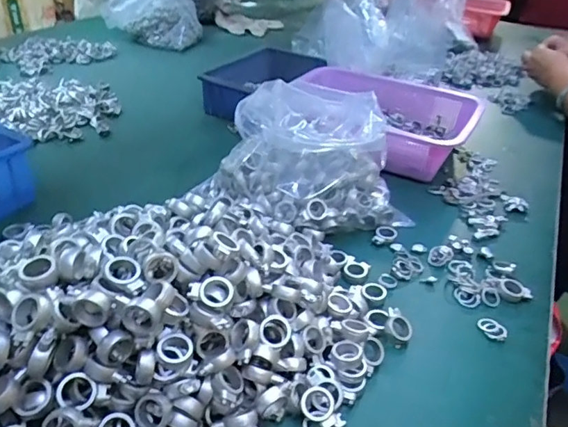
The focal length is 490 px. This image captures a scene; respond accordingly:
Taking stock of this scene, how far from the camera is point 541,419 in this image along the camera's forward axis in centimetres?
39.7

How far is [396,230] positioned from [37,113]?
0.600m

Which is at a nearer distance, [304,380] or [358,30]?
[304,380]

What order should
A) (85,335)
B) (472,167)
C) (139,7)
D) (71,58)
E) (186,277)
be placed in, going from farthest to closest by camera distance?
(139,7) > (71,58) > (472,167) > (186,277) > (85,335)

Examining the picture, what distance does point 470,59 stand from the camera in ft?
3.338

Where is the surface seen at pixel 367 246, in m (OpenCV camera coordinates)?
(0.101, 0.040, 0.587)

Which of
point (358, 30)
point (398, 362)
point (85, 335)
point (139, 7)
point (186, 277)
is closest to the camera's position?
point (85, 335)

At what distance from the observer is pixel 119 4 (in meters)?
1.160

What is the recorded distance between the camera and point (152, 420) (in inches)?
14.01

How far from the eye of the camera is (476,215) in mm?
637

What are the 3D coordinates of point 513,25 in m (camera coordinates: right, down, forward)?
(0.545, -0.445, 1.170)

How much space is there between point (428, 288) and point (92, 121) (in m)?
0.605

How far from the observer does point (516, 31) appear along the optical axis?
1197mm

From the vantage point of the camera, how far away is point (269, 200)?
1.902 feet

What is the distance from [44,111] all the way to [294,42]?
19.97 inches

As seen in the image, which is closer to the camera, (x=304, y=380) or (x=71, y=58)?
(x=304, y=380)

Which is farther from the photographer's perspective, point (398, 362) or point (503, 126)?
point (503, 126)

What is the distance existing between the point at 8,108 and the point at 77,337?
59.7 centimetres

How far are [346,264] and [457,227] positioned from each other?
172 millimetres

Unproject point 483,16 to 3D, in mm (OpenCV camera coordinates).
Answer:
(460, -452, 1135)

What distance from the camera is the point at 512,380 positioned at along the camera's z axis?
43.2 cm

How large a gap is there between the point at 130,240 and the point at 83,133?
448mm

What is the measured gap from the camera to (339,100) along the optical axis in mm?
672
